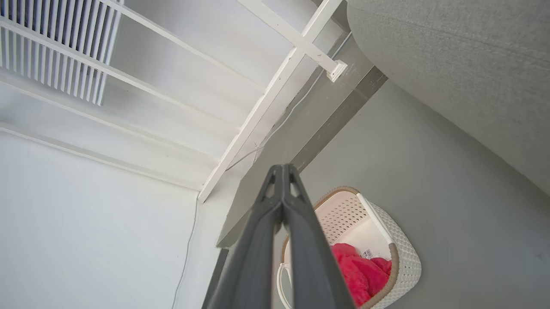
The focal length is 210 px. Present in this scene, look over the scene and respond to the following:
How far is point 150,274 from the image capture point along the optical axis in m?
0.97

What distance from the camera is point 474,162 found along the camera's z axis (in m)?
0.39

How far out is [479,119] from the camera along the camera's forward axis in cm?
21.4

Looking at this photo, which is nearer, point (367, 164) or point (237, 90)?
point (367, 164)

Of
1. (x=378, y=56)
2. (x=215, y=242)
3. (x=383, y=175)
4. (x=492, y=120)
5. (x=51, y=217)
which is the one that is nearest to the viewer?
(x=492, y=120)

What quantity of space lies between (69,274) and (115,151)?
53.4 centimetres

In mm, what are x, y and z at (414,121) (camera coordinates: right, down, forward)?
(352, -84, 522)

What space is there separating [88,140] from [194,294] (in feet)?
2.90

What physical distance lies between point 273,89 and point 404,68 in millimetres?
517

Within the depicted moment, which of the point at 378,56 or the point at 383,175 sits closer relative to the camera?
the point at 378,56

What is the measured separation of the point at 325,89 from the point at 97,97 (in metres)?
0.86

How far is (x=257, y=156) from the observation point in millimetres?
1136

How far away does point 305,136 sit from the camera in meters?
0.79

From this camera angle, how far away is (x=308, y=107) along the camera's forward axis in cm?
85.2

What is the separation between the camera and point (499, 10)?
5.73 inches

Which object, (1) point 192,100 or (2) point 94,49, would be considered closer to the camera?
(2) point 94,49

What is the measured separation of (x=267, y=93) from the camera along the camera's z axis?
770mm

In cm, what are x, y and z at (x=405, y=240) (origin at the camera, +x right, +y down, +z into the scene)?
(24.5, 16.1, 38.8)

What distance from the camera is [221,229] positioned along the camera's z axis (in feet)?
3.73

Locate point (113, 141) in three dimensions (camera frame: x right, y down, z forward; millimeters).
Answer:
(-696, -57, 898)

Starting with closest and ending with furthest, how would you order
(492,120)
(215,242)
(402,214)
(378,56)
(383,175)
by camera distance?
1. (492,120)
2. (378,56)
3. (402,214)
4. (383,175)
5. (215,242)

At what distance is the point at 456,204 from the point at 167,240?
1103 mm

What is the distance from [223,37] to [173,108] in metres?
0.41
